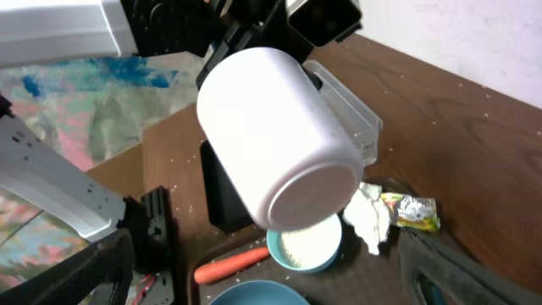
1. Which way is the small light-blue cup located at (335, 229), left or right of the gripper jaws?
The small light-blue cup located at (335, 229)? right.
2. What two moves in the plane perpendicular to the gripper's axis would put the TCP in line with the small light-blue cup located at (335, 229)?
Move 10.3 centimeters right and 21.7 centimeters down.
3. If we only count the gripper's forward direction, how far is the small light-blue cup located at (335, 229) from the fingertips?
Approximately 26.7 centimeters.
